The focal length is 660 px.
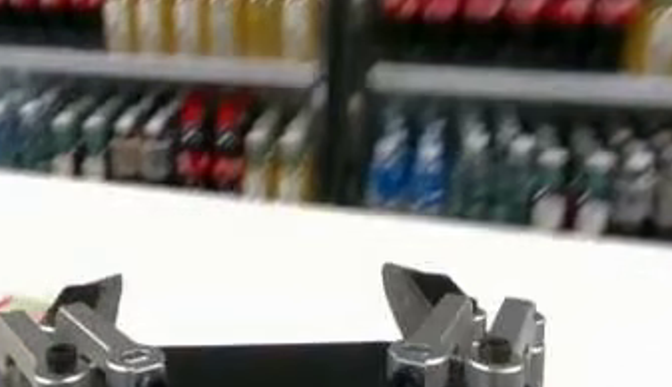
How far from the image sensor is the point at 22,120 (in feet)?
4.425

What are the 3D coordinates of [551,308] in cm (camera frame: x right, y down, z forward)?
(13.5, 7.2, 45.4)

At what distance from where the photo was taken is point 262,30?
1237 millimetres

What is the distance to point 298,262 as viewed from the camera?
48.2cm

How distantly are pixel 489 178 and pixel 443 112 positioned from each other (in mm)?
225

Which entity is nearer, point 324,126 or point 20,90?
point 324,126

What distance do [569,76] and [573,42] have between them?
0.071 m

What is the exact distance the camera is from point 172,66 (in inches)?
48.87

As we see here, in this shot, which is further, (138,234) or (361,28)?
(361,28)

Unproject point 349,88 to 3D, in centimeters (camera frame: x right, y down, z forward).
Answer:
(2.1, -18.3, 115.9)

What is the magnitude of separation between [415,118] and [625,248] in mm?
930

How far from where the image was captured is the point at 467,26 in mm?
1199

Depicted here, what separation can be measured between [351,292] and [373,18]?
83.2 cm

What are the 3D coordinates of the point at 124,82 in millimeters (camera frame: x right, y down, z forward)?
(-515, -269, 1544)

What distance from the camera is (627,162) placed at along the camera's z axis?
1252 mm

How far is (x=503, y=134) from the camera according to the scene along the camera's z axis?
1300 mm

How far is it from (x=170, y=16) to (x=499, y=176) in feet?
2.274

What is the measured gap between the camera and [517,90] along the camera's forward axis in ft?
3.876

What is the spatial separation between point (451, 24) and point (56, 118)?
83.1 centimetres

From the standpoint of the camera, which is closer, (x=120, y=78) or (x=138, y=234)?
(x=138, y=234)

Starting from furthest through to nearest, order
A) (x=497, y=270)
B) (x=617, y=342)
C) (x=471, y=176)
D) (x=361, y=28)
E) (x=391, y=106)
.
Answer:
(x=391, y=106) → (x=471, y=176) → (x=361, y=28) → (x=497, y=270) → (x=617, y=342)

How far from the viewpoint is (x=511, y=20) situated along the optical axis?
3.879 ft

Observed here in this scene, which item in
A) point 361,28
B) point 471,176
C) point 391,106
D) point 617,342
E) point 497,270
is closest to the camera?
point 617,342
